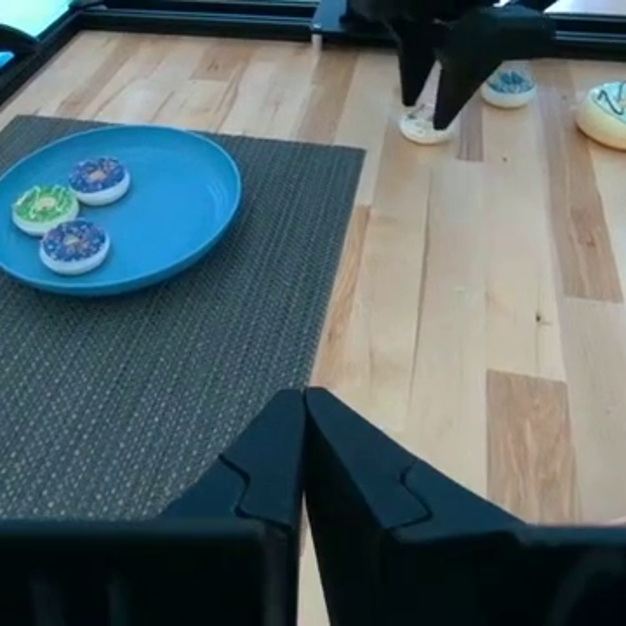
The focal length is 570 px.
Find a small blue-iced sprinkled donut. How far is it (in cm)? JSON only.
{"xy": [73, 246], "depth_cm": 40.2}
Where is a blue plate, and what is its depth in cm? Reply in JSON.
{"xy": [167, 219], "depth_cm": 43.7}
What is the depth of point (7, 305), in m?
0.393
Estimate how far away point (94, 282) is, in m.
0.363
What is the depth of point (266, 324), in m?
0.375
